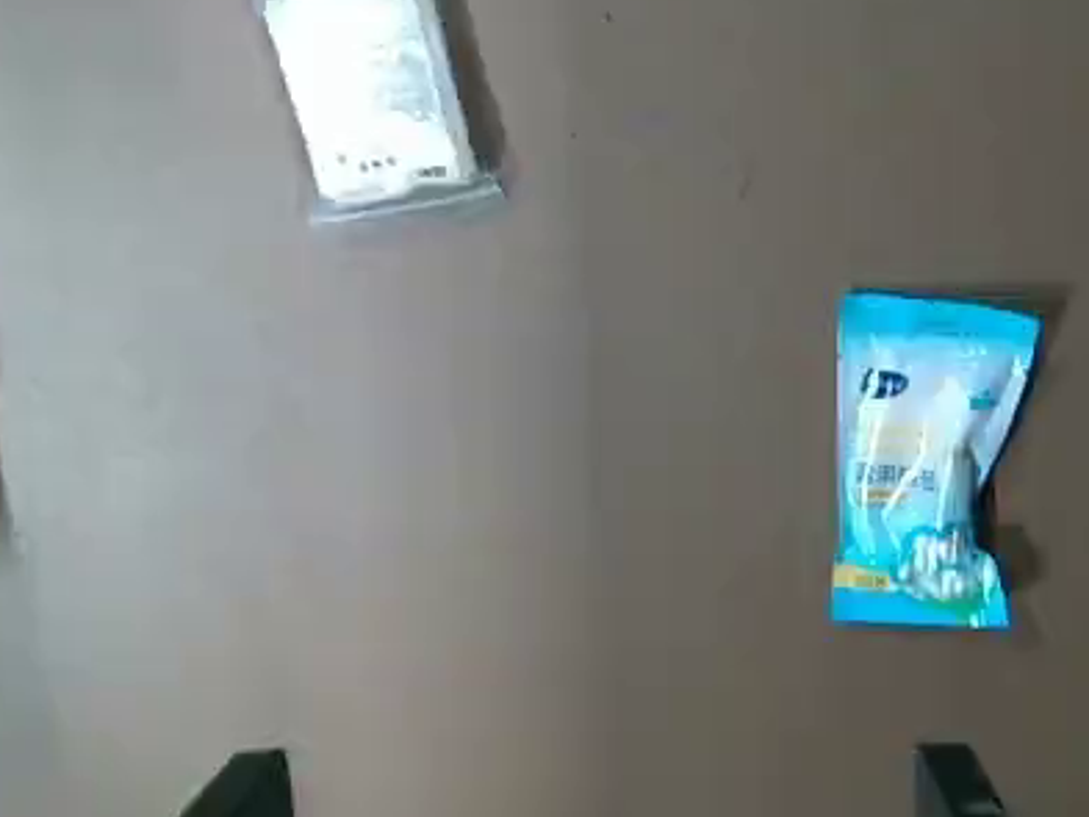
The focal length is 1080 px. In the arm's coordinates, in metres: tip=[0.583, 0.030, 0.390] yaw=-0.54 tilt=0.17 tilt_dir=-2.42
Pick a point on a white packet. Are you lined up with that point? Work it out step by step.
White packet: at (378, 87)
Spot straight below the gripper: (695, 277)
Gap right in the picture ≈ -0.140 m
Gap up in the picture ≈ 0.092 m
Picture right, in the arm's axes = (cos(yaw), sin(yaw)) = (cos(-0.54), sin(-0.54)) = (0.858, -0.514)
Picture up, in the arm's axes = (-sin(yaw), cos(yaw)) = (0.514, 0.858)
Move = gap right × picture right + gap up × picture up = -0.140 × (0.858, -0.514) + 0.092 × (0.514, 0.858) = (-0.073, 0.151) m
New position = tip + move = (0.583, 0.030) + (-0.073, 0.151) = (0.510, 0.181) m
Length of the move = √((-0.073)² + 0.151²) = 0.168 m
Lined up (within 0.02 m)? 0.168 ≥ 0.02, so no
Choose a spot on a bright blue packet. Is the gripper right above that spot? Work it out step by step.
Bright blue packet: at (926, 452)
Spot straight below the gripper: (695, 277)
Gap right in the picture ≈ 0.114 m
Gap up in the picture ≈ -0.085 m
Picture right, in the arm's axes = (cos(yaw), sin(yaw)) = (cos(-0.54), sin(-0.54)) = (0.858, -0.514)
Picture up, in the arm's axes = (-sin(yaw), cos(yaw)) = (0.514, 0.858)
Move = gap right × picture right + gap up × picture up = 0.114 × (0.858, -0.514) + (-0.085) × (0.514, 0.858) = (0.054, -0.132) m
New position = tip + move = (0.583, 0.030) + (0.054, -0.132) = (0.637, -0.102) m
Length of the move = √(0.054² + (-0.132)²) = 0.143 m
Lined up (within 0.02 m)? 0.143 ≥ 0.02, so no
